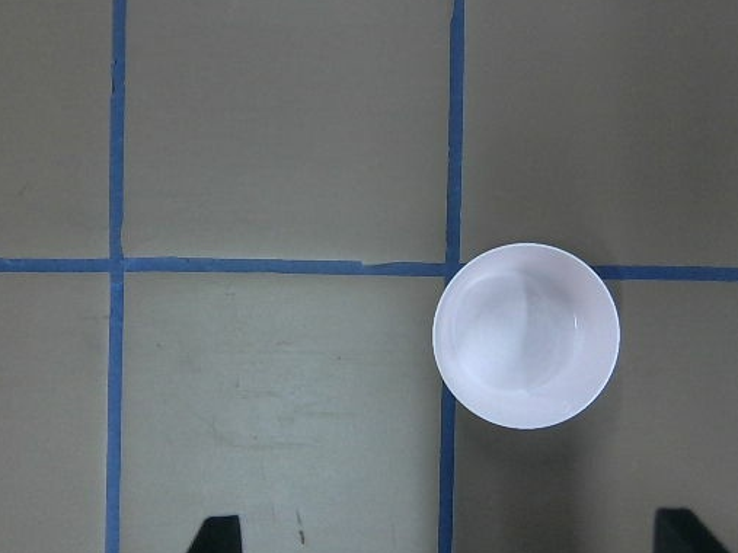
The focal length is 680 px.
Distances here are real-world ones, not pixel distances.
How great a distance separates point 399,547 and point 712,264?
0.303 meters

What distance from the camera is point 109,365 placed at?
0.505m

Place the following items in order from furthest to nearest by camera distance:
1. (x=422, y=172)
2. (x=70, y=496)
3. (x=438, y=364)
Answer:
(x=70, y=496) > (x=422, y=172) > (x=438, y=364)

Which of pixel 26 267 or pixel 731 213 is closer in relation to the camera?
pixel 731 213

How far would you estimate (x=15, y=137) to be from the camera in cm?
49.9

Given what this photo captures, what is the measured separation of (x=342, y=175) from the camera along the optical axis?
19.08 inches

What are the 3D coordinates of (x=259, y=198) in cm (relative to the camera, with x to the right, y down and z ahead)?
(-7.8, -5.5, 49.0)

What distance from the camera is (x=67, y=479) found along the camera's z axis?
1.683ft

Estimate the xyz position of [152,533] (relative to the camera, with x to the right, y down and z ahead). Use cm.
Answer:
(-16.0, 19.0, 51.0)

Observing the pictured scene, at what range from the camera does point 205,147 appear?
0.490 m

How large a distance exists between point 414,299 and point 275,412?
5.13 inches

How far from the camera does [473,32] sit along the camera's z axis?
0.471 m

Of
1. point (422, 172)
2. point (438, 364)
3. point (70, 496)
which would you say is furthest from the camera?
point (70, 496)

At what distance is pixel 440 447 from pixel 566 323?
0.127 m

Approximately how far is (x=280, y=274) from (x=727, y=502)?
36.2cm

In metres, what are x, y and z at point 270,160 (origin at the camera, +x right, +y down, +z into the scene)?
(-0.070, -0.082, 0.488)

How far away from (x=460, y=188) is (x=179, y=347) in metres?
0.232

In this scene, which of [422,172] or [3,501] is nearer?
[422,172]

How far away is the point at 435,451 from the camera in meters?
0.491

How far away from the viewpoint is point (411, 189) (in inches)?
18.97

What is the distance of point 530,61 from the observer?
1.541ft

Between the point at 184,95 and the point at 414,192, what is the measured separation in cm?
17.7
